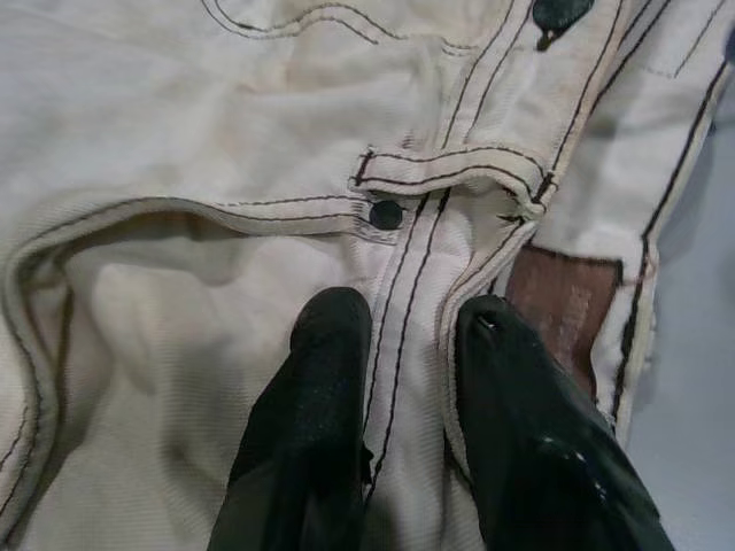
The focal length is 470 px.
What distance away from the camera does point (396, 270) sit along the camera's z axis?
0.10 meters

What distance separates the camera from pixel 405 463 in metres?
0.09

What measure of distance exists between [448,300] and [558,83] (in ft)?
0.19

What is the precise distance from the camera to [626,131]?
0.361 ft

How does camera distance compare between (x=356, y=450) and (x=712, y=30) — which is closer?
(x=356, y=450)

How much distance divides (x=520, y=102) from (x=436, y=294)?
4.9 centimetres

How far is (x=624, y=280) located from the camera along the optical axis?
0.10 meters

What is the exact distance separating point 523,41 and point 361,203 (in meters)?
0.05

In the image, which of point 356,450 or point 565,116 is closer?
point 356,450

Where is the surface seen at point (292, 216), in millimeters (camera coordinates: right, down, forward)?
(-20, -15, 114)

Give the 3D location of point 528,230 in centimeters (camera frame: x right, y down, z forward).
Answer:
(3.5, -1.1, 10.5)

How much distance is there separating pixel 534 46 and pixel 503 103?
1.5 cm

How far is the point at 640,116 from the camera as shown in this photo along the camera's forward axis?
0.361ft

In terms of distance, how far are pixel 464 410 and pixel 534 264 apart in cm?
3.8

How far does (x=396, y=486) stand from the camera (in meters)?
0.08

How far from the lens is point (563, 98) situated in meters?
0.11

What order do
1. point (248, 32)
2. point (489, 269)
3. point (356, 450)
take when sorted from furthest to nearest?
1. point (248, 32)
2. point (489, 269)
3. point (356, 450)

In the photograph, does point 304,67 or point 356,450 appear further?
point 304,67

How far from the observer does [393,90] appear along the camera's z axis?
116mm

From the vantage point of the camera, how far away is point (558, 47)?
4.39 inches

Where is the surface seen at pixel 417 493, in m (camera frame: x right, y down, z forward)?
(0.008, 0.040, 0.087)

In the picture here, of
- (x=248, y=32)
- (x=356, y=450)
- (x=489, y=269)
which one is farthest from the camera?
(x=248, y=32)

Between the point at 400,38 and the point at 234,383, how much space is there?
9.8cm
